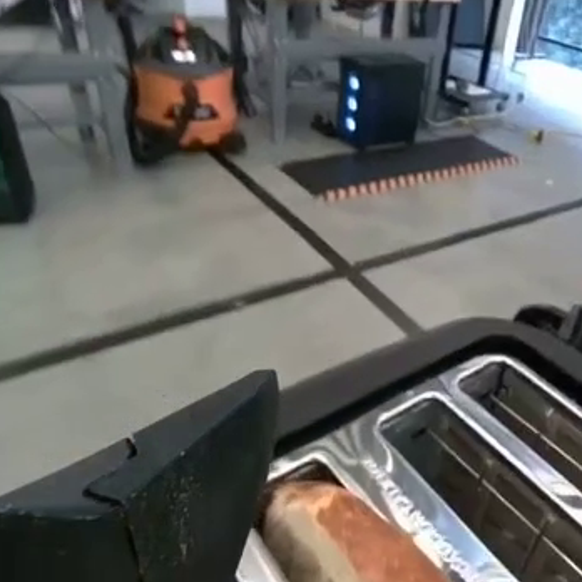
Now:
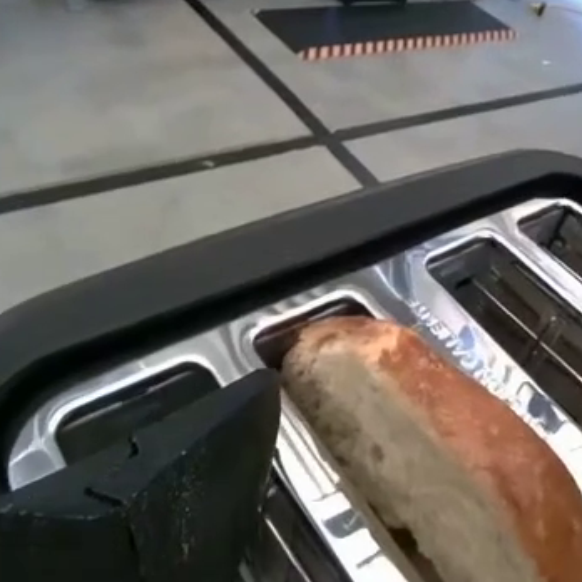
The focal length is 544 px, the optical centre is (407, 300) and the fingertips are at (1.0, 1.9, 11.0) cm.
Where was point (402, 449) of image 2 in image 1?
[343, 581]
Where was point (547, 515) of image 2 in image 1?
out of view
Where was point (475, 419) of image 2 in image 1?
[383, 556]
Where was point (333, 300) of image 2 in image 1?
[304, 462]
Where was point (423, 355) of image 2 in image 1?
[349, 510]
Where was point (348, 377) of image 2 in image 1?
[305, 527]
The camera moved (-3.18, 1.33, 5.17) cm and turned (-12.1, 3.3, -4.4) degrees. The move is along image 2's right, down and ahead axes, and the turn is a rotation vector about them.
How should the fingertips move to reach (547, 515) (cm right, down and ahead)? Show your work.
Match in image 1: out of view, so can't triangulate
Depth ≈ 9.5 cm
Right of the camera = (x − centre x) × depth / focal length = (547 − 407) × 9.5 / 544 = 2.4 cm
Down from the camera = (y − centre y) × depth / focal length = (515 − 300) × 9.5 / 544 = 3.8 cm
From the fingertips = (right, down, depth) − fingertips = (2.4, 3.8, 9.5) − (1.0, 1.9, 11.0) = (1.4, 1.9, -1.5) cm
Is that point where the fingertips would close? maybe
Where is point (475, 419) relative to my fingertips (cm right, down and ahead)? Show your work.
Match in image 1: (383, 556)
Lens distortion: small
With the camera's turn undone = (383, 556) rotated by (12.1, -3.3, 4.4) degrees = (340, 424)
Shift in x = 340 − 475 = -135 px
Pixels from centre = 340 − 407 = -67 px
Depth = (focal length × move right − pixels from centre × move ahead) / shift = (544 × (-3.18) − (-67) × 5.17) / (-135) = (-1729.92 − (-346.39)) / (-135) = -1383.53 / (-135) = 10.2 cm
Right of the camera = (x − centre x) × depth / focal length = (475 − 407) × 10.2 / 544 = 1.3 cm
Down from the camera = (y − centre y) × depth / focal length = (419 − 300) × 10.2 / 544 = 2.2 cm
From the fingertips = (right, down, depth) − fingertips = (1.3, 2.2, 10.2) − (1.0, 1.9, 11.0) = (0.3, 0.3, -0.8) cm
Is that point where the fingertips would close? yes
